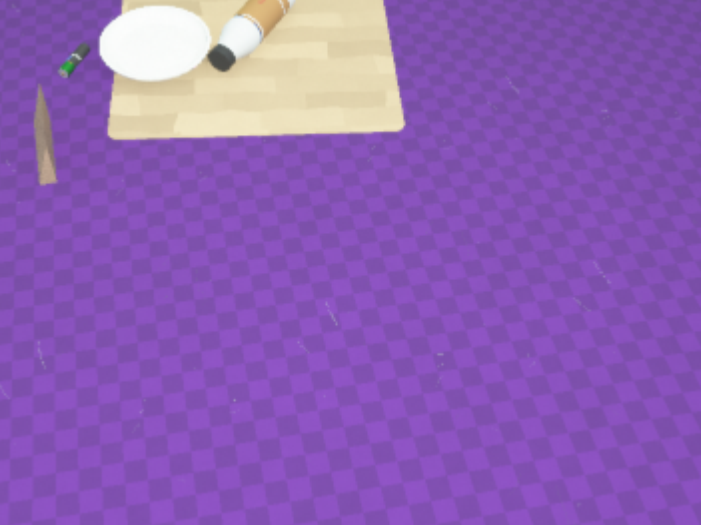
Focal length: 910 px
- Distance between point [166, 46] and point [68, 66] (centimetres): 11.8 cm
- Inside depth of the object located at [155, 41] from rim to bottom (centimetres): 1.3 cm
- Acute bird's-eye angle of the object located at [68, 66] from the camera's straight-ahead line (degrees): 16 degrees
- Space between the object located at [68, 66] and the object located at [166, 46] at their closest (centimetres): 1.4 cm
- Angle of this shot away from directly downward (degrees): 35 degrees
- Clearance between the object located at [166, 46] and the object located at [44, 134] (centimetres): 9.1 cm
